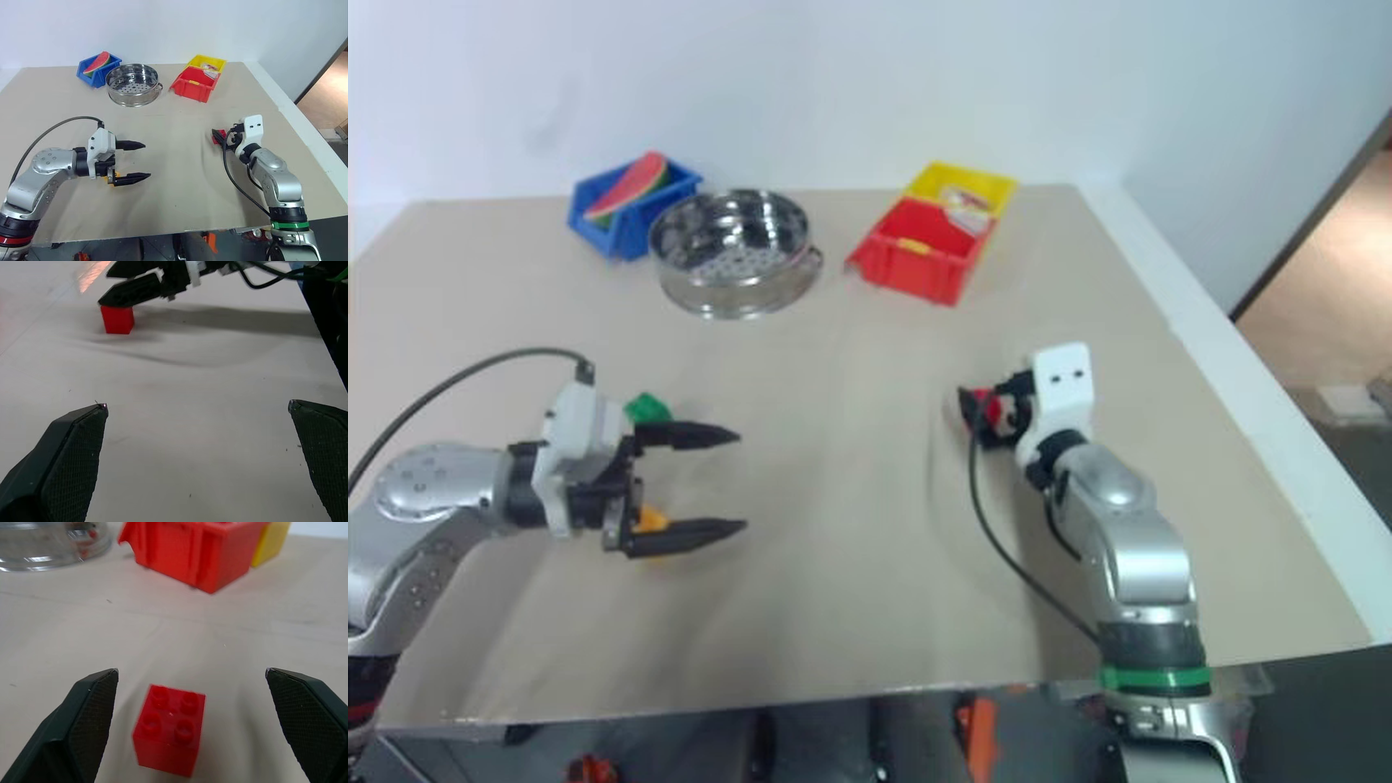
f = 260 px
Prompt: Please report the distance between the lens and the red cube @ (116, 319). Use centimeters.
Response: The camera is 32.4cm from the red cube @ (116, 319).

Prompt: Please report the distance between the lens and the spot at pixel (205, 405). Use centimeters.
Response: The camera is 24.0cm from the spot at pixel (205, 405).

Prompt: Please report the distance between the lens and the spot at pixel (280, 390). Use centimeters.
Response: The camera is 25.1cm from the spot at pixel (280, 390).

